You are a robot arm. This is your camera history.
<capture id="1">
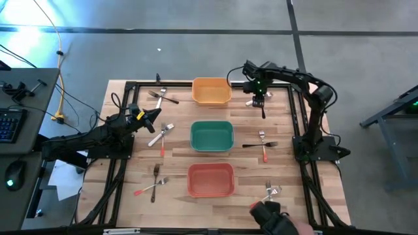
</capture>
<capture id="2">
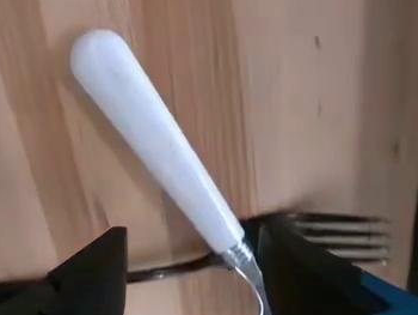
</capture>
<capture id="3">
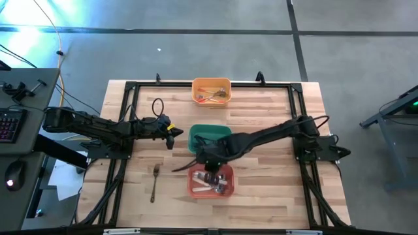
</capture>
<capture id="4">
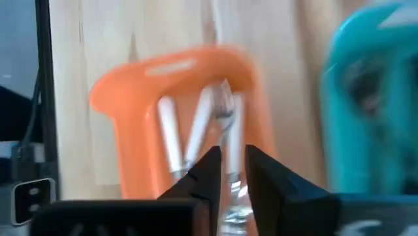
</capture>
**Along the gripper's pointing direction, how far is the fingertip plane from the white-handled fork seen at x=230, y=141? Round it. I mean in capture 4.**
approximately 11 centimetres

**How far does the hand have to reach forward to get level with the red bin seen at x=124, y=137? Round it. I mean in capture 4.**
approximately 10 centimetres

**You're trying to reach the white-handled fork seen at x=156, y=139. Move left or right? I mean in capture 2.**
left

